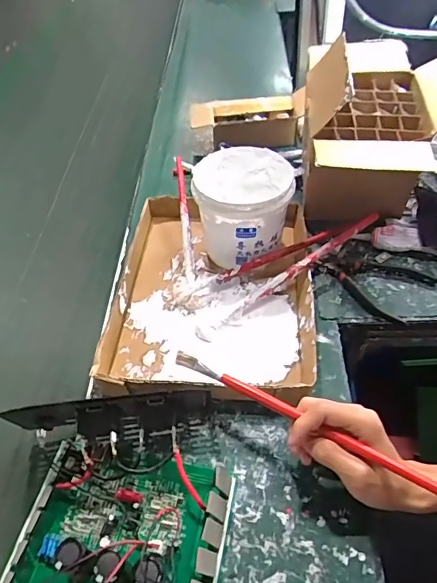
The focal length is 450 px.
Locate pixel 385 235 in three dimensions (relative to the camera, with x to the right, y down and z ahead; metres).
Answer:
(0.225, -0.075, 0.606)

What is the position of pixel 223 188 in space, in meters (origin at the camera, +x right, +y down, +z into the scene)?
(0.007, -0.144, 0.629)

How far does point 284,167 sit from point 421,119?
7.20 inches

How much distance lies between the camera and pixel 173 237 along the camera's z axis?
647 mm

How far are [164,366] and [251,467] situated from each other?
14.8 centimetres

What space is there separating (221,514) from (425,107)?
0.55m

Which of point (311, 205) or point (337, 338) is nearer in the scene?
point (337, 338)

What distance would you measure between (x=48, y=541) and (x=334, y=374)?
32.1 cm

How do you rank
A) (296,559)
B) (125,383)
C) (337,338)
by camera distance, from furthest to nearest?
1. (337,338)
2. (125,383)
3. (296,559)

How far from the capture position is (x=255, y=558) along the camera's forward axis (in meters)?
0.38

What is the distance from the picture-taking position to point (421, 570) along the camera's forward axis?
525 mm

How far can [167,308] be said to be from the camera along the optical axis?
1.867 feet

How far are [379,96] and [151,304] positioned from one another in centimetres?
41.0

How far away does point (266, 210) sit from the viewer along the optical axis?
0.52 m

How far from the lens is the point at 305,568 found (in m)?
0.38

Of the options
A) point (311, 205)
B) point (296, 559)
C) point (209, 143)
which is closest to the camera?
point (296, 559)

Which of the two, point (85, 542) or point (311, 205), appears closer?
point (85, 542)

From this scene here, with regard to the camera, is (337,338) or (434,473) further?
(337,338)

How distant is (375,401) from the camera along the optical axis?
3.485ft

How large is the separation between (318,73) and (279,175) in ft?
0.42

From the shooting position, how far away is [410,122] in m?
0.56

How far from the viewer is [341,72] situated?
0.54 meters

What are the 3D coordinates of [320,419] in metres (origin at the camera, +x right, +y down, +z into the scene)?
(0.088, 0.110, 0.386)
